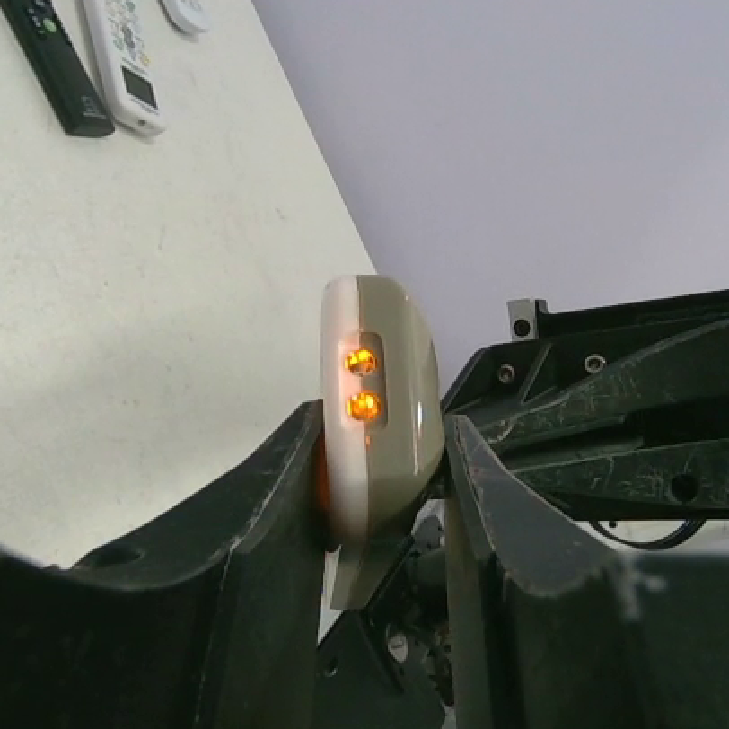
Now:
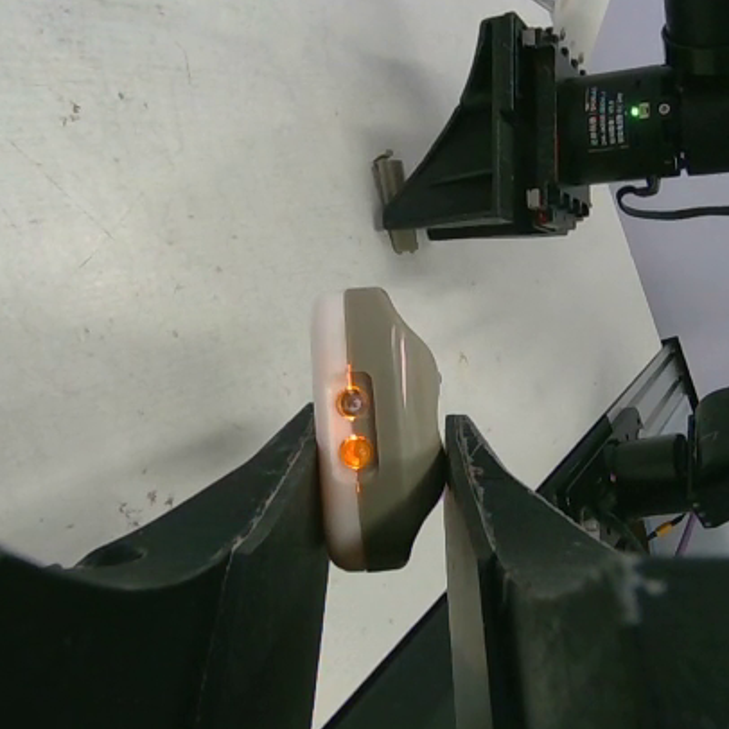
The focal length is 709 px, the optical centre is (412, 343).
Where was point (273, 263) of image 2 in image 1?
[40, 441]
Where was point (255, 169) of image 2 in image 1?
[17, 351]
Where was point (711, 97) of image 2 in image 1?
moved
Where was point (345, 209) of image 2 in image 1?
[118, 375]
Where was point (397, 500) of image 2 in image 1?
moved
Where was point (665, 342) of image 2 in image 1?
hidden
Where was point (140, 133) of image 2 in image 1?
out of view
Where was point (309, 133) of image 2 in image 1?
[76, 307]
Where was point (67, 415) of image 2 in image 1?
out of view
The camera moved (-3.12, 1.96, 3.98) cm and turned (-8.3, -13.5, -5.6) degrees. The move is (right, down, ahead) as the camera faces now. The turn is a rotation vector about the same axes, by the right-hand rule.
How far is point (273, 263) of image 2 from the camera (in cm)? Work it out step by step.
In image 1: (40, 441)
Lens distortion: small
Without the rotation = (40, 441) rotated by (8.3, 13.5, 5.6) degrees = (232, 308)
Shift in y = 308 - 263 = 45 px
Pixels from centre = 308 - 343 = -35 px
Depth = (focal length × move down - pixels from centre × move ahead) / shift = (709 × 1.96 - (-35) × 3.98) / 45 = (1389.64 - (-139.3)) / 45 = 1528.94 / 45 = 34.0 cm
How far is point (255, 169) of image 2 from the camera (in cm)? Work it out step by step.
In image 1: (17, 351)
Lens distortion: small
Without the rotation = (17, 351) rotated by (8.3, 13.5, 5.6) degrees = (216, 224)
Shift in y = 224 - 169 = 55 px
Pixels from centre = 224 - 343 = -119 px
Depth = (focal length × move down - pixels from centre × move ahead) / shift = (709 × 1.96 - (-119) × 3.98) / 55 = (1389.64 - (-473.62)) / 55 = 1863.26 / 55 = 33.9 cm
